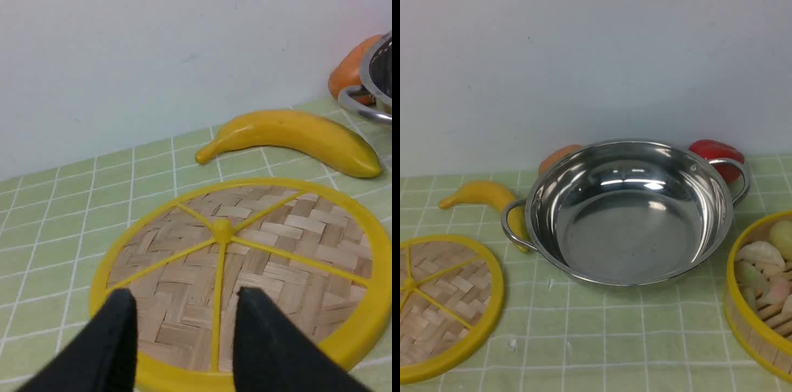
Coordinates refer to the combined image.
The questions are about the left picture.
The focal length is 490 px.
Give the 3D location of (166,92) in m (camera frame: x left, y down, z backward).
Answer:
(0.033, -0.114, -0.538)

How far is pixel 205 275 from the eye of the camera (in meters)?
0.33

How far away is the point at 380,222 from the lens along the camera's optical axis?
371 mm

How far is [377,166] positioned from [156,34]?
260mm

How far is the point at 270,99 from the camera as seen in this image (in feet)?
1.83

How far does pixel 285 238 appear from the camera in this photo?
1.135 ft

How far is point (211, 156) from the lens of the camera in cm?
49.7

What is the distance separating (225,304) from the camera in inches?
12.18

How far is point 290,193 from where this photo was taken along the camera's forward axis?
39.7cm

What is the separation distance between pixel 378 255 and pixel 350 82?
22.9 cm

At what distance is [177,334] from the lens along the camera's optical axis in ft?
1.00

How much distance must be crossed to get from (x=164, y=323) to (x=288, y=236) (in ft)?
0.35

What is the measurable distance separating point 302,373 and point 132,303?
0.04 meters

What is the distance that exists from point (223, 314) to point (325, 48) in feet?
1.14

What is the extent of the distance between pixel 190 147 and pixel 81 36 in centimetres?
16.0

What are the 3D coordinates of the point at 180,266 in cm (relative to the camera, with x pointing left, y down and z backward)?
(1.1, 5.0, -34.4)

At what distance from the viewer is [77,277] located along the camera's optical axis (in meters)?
0.39

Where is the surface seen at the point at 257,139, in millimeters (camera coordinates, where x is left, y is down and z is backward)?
(-60, -56, -489)
